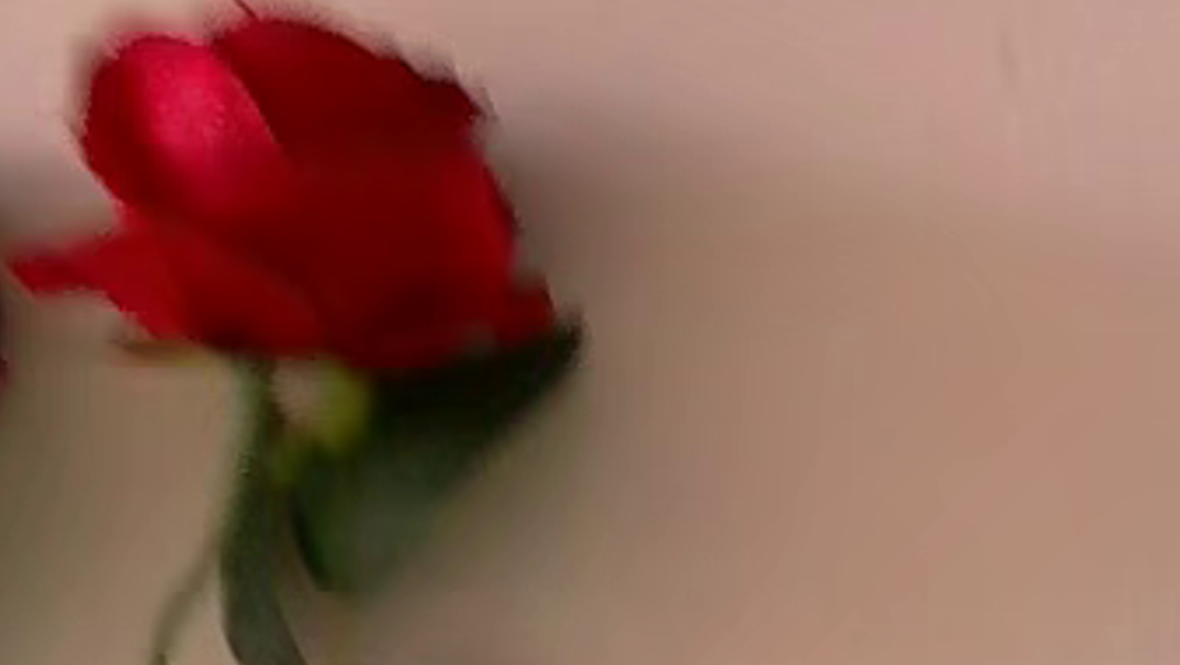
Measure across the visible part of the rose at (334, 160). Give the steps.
Actual size ≈ 5.4 cm
Endpoints: (265, 357), (374, 47)
Size in the image = √((374 − 265)² + (357 − 47)²) = 329 px
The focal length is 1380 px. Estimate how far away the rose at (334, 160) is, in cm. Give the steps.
Depth = focal length × actual size ÷ size in the image = 1380 × 5.4 ÷ 329 = 22.7 cm
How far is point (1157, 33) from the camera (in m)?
0.253
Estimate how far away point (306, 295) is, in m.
0.224
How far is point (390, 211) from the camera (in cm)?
22.4
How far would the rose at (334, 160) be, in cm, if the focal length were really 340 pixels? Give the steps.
Depth = focal length × actual size ÷ size in the image = 340 × 5.4 ÷ 329 = 5.6 cm
